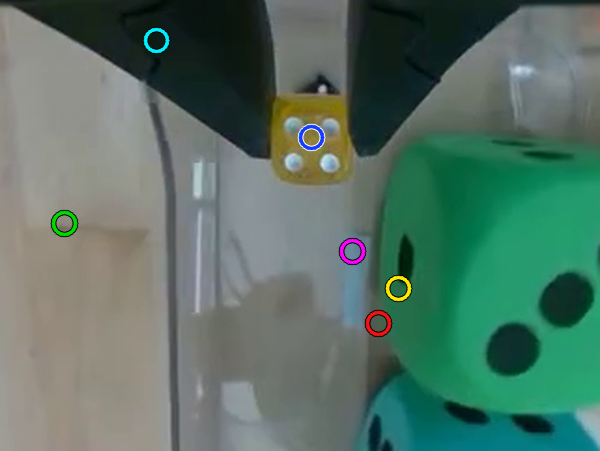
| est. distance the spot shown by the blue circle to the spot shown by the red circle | 16.4 centimetres |
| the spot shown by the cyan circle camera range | 6.7 centimetres |
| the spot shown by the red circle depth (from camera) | 25.6 centimetres |
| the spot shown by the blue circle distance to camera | 10.6 centimetres |
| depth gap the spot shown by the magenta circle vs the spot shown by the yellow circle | 3.9 centimetres |
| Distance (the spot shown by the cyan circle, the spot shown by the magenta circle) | 18.6 centimetres |
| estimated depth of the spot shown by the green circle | 23.6 centimetres |
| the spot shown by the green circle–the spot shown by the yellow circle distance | 12.7 centimetres |
